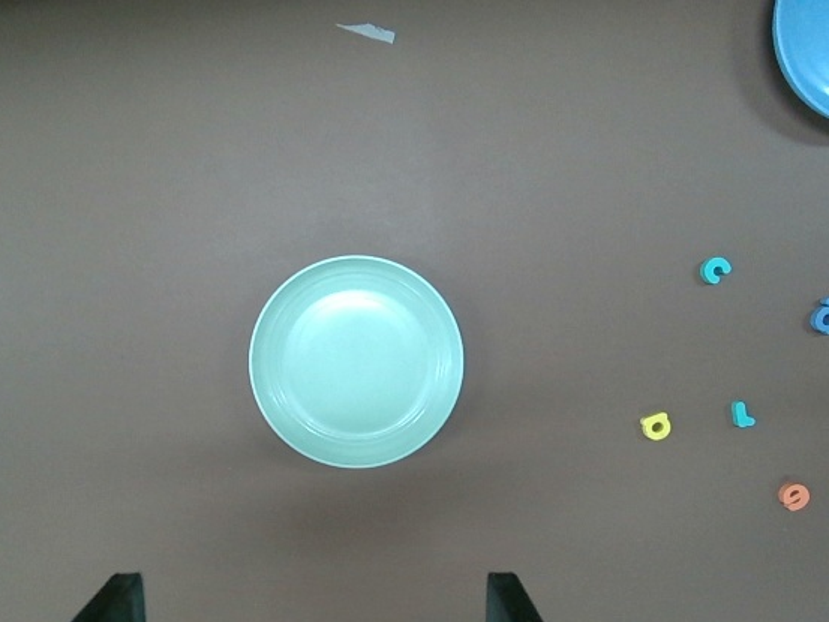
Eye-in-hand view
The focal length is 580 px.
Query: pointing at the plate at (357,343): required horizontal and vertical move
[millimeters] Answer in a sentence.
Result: The offset is 13 millimeters to the right and 49 millimeters up.
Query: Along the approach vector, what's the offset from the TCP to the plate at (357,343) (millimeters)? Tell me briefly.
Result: Roughly 392 millimeters ahead of the tips.
